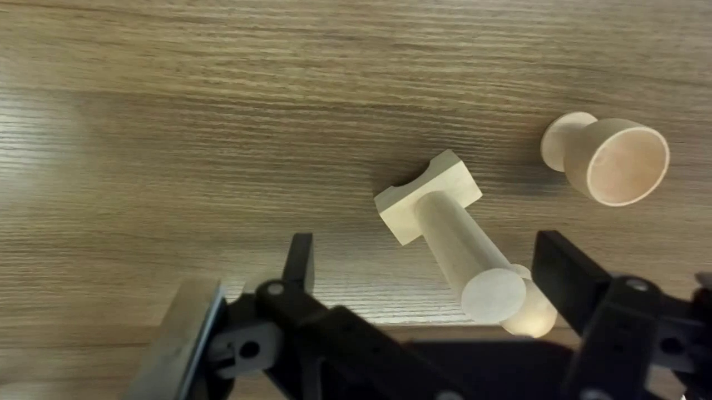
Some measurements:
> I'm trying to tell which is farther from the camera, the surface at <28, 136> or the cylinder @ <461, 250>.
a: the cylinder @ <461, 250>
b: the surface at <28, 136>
b
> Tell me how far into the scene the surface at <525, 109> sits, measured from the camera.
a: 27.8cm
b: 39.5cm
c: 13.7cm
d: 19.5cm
a
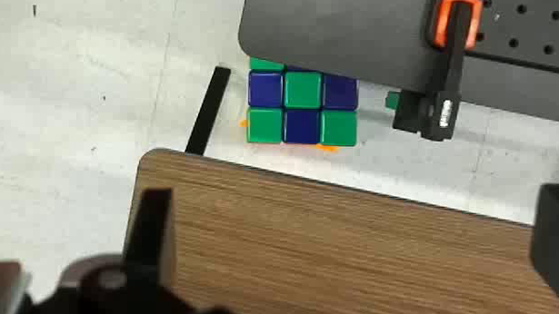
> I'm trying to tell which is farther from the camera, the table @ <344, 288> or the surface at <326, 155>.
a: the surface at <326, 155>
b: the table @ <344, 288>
a
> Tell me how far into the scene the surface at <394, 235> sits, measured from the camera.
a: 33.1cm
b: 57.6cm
b
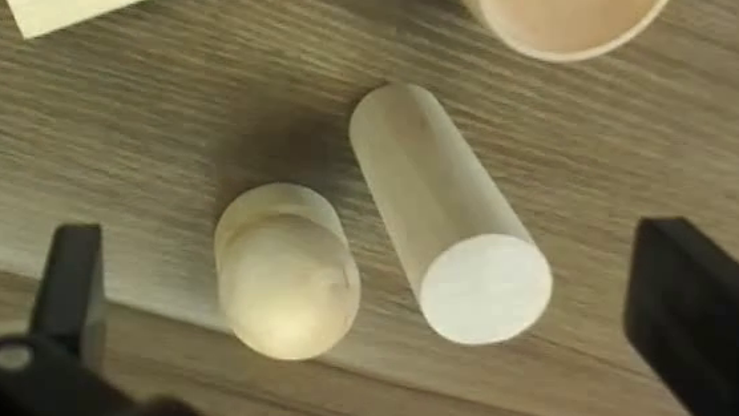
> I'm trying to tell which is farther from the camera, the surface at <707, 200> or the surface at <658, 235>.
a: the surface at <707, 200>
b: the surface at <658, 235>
a
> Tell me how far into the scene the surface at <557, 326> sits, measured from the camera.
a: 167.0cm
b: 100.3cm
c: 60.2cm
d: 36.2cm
d
